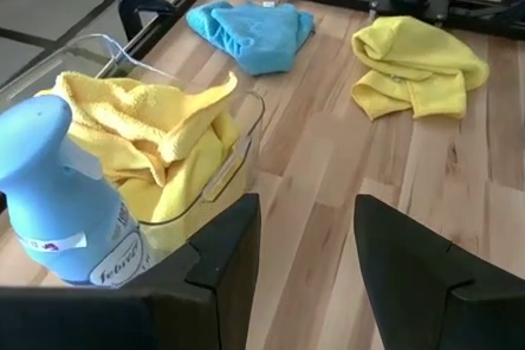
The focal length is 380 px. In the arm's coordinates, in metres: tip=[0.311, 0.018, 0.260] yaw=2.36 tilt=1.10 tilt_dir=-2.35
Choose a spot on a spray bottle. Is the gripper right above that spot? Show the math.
Spray bottle: pixel (44, 198)
Spot straight below the gripper: below the image
Gap right in the image ≈ -0.125 m
Gap up in the image ≈ 0.048 m
Image right, in the arm's axes = (cos(yaw), sin(yaw)) = (cos(2.36), sin(2.36)) = (-0.710, 0.704)
Image up, in the arm's axes = (-sin(yaw), cos(yaw)) = (-0.704, -0.710)
Move = gap right × image right + gap up × image up = -0.125 × (-0.710, 0.704) + 0.048 × (-0.704, -0.710) = (0.055, -0.122) m
Goal = tip + move = (0.311, 0.018) + (0.055, -0.122) = (0.366, -0.104) m
Length of the move = √(0.055² + (-0.122)²) = 0.134 m
Lined up (within 0.02 m)? 0.134 ≥ 0.02, so no
